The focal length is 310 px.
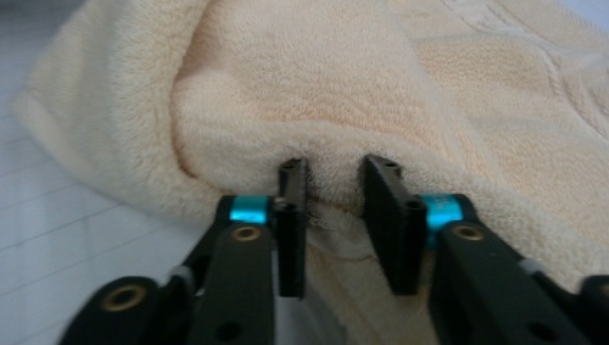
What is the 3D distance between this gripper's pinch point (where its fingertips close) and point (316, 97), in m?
0.04

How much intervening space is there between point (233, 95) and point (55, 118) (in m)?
0.08

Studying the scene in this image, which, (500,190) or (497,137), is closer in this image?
(500,190)

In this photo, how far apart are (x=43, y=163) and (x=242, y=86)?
10.1cm

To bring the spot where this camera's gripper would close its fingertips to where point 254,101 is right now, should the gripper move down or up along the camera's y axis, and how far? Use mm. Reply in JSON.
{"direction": "up", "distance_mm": 35}

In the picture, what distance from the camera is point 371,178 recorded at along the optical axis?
0.10 meters

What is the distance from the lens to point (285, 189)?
9.1 centimetres

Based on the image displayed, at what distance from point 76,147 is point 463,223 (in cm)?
14.0

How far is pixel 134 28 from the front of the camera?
0.10 meters

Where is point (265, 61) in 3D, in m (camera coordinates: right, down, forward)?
(-0.016, -0.046, 0.129)

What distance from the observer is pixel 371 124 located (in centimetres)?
11.6

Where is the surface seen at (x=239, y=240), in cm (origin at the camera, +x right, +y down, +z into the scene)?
(-1.4, 1.5, 6.8)

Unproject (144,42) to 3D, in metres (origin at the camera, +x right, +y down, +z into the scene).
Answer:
(-0.053, -0.043, 0.103)

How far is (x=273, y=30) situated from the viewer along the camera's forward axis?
5.26 inches

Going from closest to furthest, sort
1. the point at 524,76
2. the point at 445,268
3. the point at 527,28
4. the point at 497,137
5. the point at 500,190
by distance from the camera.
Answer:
the point at 445,268, the point at 500,190, the point at 497,137, the point at 524,76, the point at 527,28

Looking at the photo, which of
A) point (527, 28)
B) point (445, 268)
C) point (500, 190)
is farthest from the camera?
point (527, 28)

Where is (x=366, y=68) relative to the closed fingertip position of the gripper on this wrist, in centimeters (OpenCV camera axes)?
(1.6, -4.7, 1.0)

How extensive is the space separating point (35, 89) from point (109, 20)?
0.223 feet

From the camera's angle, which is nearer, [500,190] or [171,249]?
[500,190]

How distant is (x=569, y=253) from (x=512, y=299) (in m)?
0.05

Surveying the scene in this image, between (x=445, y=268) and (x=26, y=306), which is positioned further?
(x=26, y=306)

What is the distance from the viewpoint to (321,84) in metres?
0.12

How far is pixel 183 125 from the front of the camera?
11.4cm

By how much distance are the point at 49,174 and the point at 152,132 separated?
0.07 meters

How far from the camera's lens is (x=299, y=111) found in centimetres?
12.1

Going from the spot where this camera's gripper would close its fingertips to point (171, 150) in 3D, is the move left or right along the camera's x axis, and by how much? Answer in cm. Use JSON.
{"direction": "left", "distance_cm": 5.7}

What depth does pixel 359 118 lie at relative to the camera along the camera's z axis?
0.12 meters
